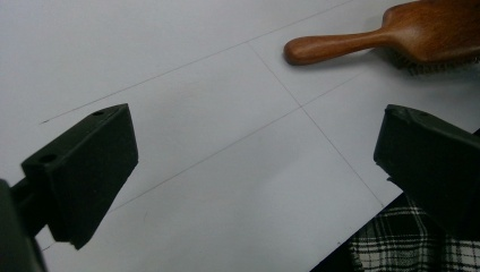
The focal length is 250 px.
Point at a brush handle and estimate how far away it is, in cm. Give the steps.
Location: (307, 50)
Opposite edges: (284, 52), (386, 42)
Apparent span = sqrt((386 - 284)^2 + (52 - 42)^2) = 102 px
Actual span ≈ 10.1 cm
Depth = focal length * actual span / apparent span = 250 * 10.1 / 102 = 24.8 cm
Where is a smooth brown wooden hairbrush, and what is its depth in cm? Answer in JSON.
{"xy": [429, 30], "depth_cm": 22.9}
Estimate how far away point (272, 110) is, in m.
0.221
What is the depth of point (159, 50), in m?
0.238
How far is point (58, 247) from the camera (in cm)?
15.4
